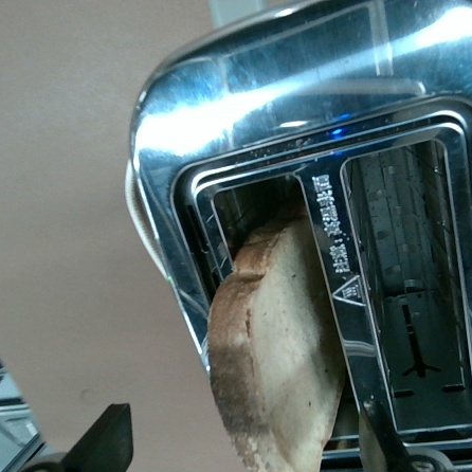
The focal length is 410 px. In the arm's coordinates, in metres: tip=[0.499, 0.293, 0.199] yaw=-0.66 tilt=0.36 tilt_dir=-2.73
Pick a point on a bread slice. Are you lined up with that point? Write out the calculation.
Bread slice: pixel (275, 354)
Going straight down, the gripper lands at: (247, 413)
Gap right in the image ≈ 0.011 m
Gap up in the image ≈ 0.026 m
Image right, in the arm's axes = (cos(yaw), sin(yaw)) = (cos(-0.66), sin(-0.66)) = (0.790, -0.613)
Image up, in the arm's axes = (-sin(yaw), cos(yaw)) = (0.613, 0.790)
Move = gap right × image right + gap up × image up = 0.011 × (0.790, -0.613) + 0.026 × (0.613, 0.790) = (0.025, 0.014) m
New position = tip + move = (0.499, 0.293) + (0.025, 0.014) = (0.524, 0.307) m
Length of the move = √(0.025² + 0.014²) = 0.029 m
Lined up (within 0.02 m)? 0.029 ≥ 0.02, so no
